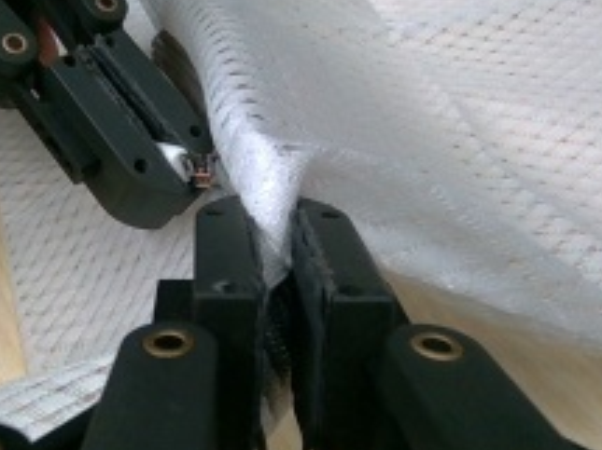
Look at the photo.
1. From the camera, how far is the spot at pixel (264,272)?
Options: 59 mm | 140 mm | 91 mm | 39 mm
91 mm
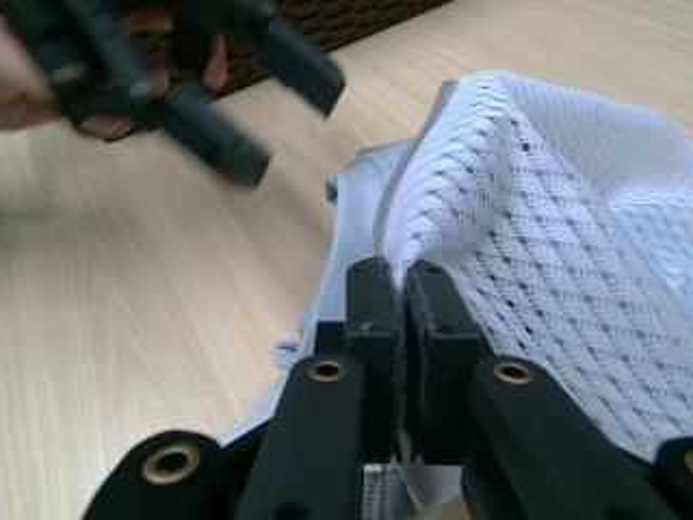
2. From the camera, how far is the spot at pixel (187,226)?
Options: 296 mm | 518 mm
296 mm
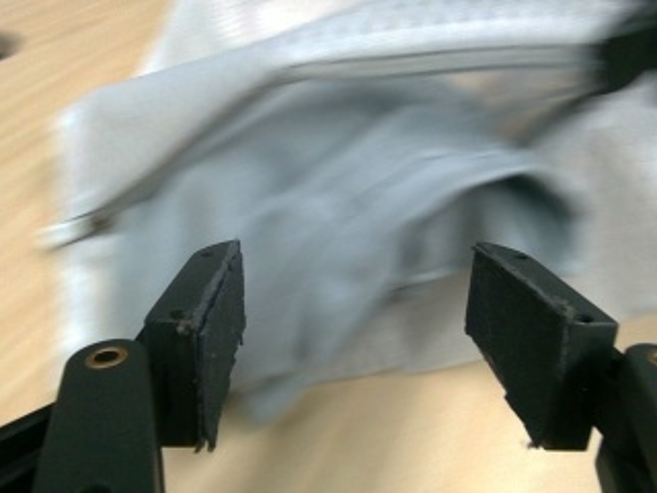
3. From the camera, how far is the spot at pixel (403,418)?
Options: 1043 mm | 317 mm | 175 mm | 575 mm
175 mm
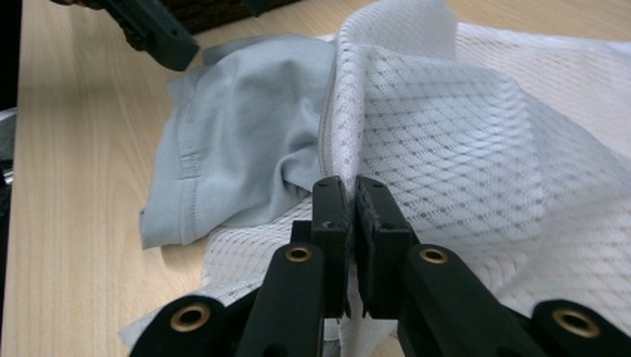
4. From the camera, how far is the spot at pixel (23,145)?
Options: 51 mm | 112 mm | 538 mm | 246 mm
246 mm
